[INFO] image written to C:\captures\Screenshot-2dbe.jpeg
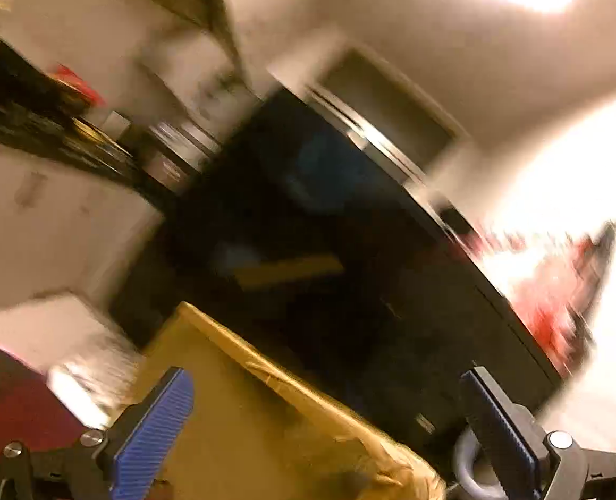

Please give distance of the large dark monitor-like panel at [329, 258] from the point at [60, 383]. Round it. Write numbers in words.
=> Thirty-nine centimetres
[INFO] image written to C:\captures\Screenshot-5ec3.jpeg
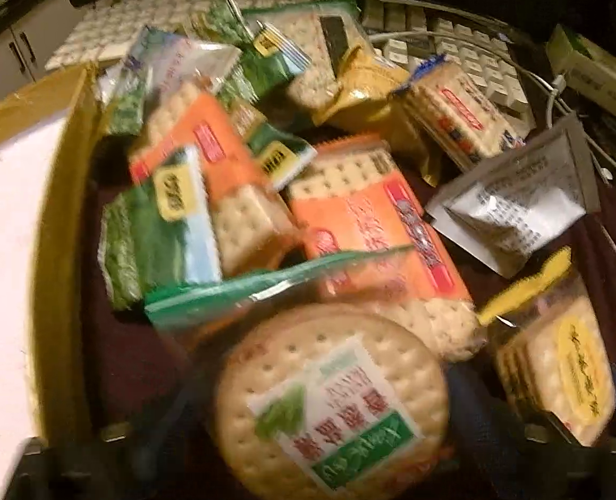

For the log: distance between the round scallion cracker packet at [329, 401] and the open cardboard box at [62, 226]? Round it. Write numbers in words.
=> Thirteen centimetres
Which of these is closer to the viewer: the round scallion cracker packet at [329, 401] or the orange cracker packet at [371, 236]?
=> The round scallion cracker packet
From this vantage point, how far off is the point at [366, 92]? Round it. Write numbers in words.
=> Fourteen centimetres
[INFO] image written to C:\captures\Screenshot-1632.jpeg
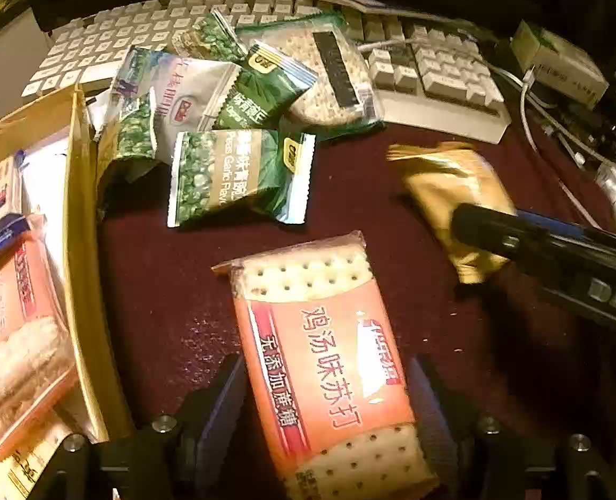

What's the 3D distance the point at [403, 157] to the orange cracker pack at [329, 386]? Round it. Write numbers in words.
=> Eleven centimetres
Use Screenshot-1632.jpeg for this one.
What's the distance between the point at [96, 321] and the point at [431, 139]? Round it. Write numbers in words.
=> Twenty-two centimetres
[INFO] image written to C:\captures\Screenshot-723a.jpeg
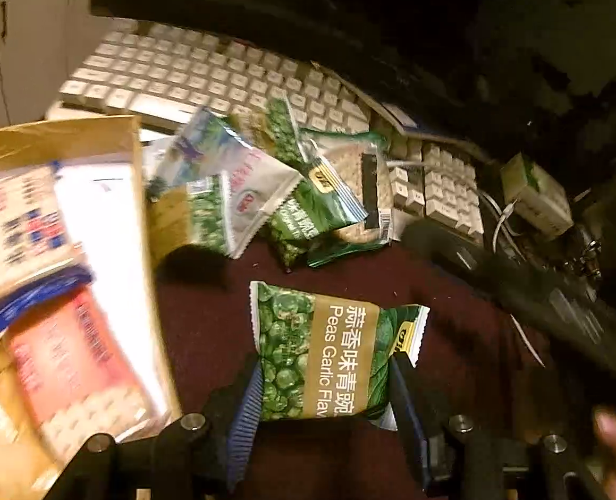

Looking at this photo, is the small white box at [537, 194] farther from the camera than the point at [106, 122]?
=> Yep
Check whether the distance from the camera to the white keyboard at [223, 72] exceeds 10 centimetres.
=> Yep
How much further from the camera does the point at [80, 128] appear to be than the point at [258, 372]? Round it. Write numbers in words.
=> Six centimetres
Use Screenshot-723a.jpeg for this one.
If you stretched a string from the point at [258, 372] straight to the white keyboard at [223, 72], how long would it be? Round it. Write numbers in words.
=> Twenty-five centimetres
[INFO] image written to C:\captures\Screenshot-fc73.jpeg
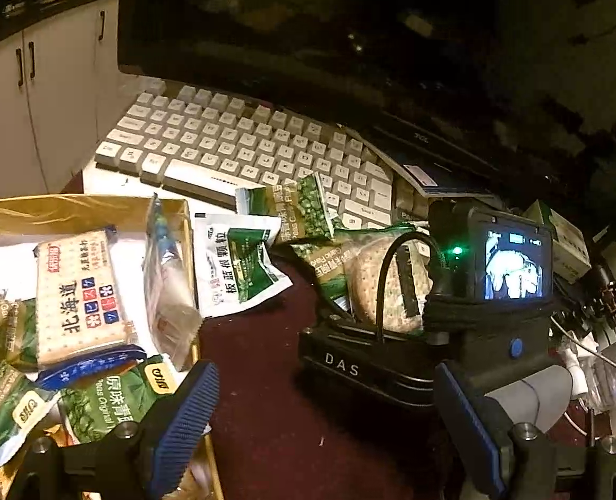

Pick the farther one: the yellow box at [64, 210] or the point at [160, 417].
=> The yellow box at [64, 210]
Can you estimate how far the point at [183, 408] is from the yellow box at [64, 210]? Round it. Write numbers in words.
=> Nineteen centimetres
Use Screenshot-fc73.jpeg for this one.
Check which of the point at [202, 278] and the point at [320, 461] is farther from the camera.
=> The point at [202, 278]
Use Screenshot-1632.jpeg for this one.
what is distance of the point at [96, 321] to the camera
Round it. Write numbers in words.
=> Eleven centimetres
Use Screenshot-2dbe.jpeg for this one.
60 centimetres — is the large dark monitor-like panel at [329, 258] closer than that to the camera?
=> Yep
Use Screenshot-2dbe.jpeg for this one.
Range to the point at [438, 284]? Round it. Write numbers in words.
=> Forty-five centimetres
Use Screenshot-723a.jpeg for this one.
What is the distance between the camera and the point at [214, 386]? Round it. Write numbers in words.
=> Sixteen centimetres
